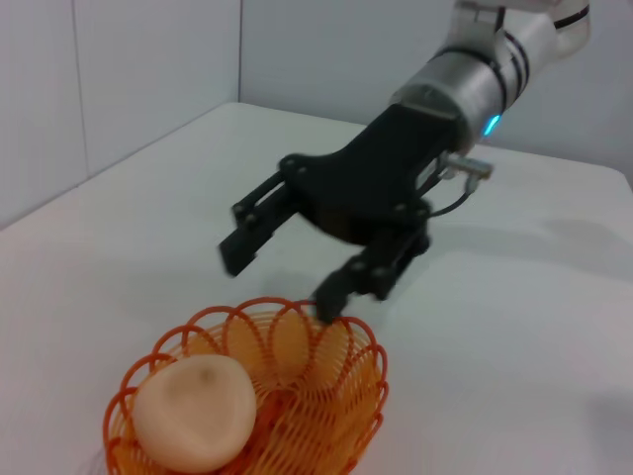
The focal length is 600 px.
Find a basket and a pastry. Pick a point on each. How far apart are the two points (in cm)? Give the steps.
Basket: at (297, 396), depth ≈ 36.5 cm
Pastry: at (193, 413), depth ≈ 30.4 cm
Gap in the image plane ≈ 5.1 cm
Depth gap = 36.5 - 30.4 = 6.1 cm
Total distance = sqrt(gap in the image plane^2 + depth gap^2) = sqrt(5.1^2 + 6.1^2) = 8.0 cm
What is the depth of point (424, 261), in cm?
55.6
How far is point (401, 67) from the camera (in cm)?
84.8
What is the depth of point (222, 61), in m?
0.851
